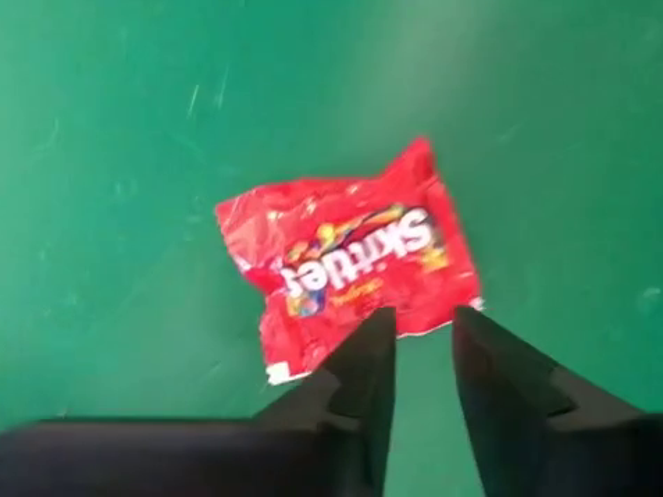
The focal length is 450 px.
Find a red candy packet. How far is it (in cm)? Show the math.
Position in the image: (346, 245)
Edges: (258, 288), (458, 225)
Size in the image = √((458 - 258)² + (288 - 225)²) = 210 px
Actual size ≈ 7.9 cm
Depth = focal length · actual size / size in the image = 450 · 7.9 / 210 = 16.9 cm
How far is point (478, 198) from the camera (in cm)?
17.8
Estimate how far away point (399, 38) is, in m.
0.17
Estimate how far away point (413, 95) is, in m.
0.17
